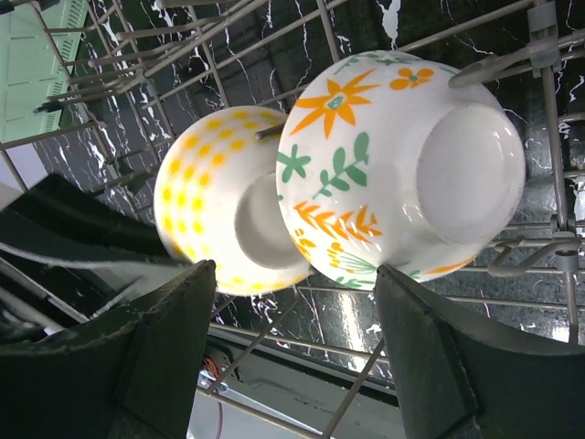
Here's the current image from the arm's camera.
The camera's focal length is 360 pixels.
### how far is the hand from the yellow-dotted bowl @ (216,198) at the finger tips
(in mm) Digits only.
61

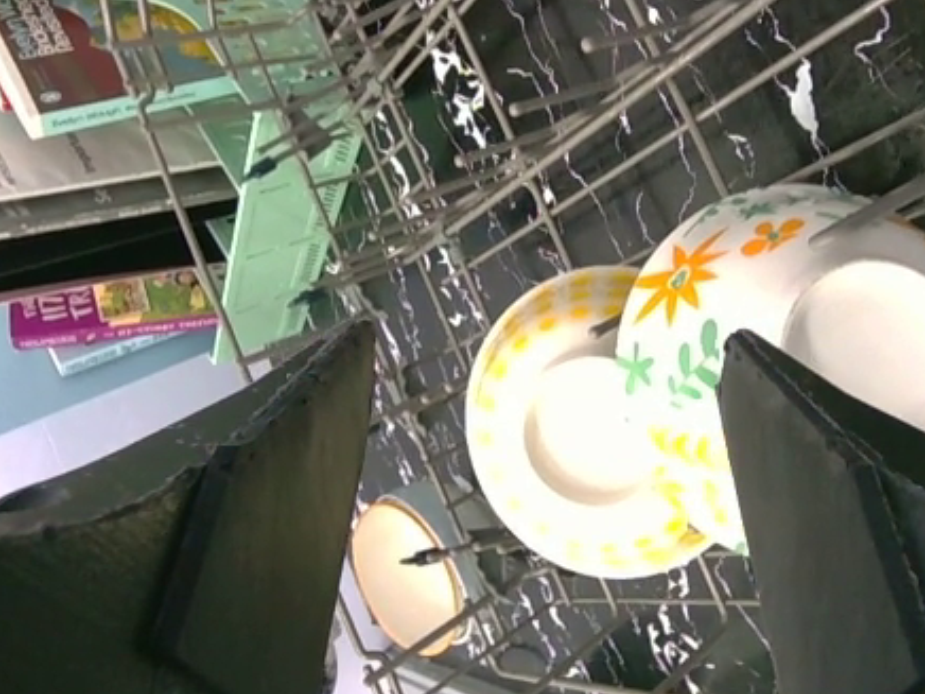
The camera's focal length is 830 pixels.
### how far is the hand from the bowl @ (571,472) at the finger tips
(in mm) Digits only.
149

